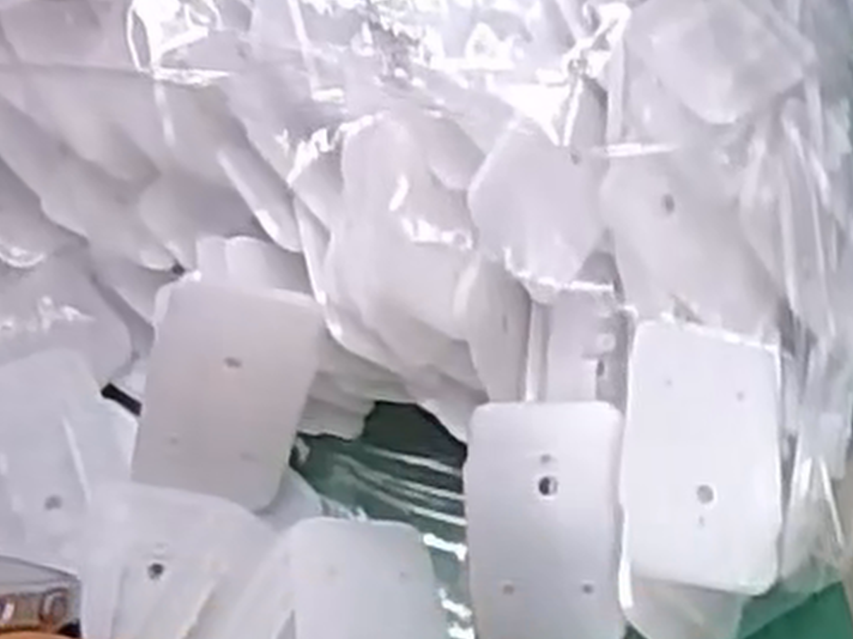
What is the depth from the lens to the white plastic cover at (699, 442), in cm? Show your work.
Edges: (710, 327), (696, 587)
Physical span across the view ≈ 6.8 cm
Apparent span = √((710 − 696)² + (587 − 327)²) = 260 px
Focal length ≈ 1370 px
Distance = focal length × physical span ÷ apparent span = 1370 × 6.8 ÷ 260 = 35.8 cm
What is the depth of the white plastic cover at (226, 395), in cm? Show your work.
Edges: (252, 288), (199, 494)
Physical span across the view ≈ 6.0 cm
Apparent span = √((252 − 199)² + (494 − 288)²) = 213 px
Distance = focal length × physical span ÷ apparent span = 1370 × 6.0 ÷ 213 = 38.6 cm
